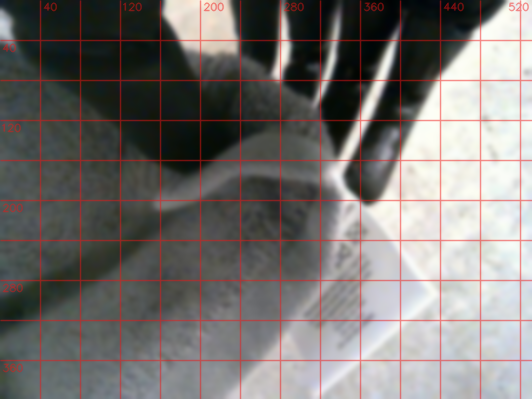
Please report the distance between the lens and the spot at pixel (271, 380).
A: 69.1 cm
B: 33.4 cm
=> A
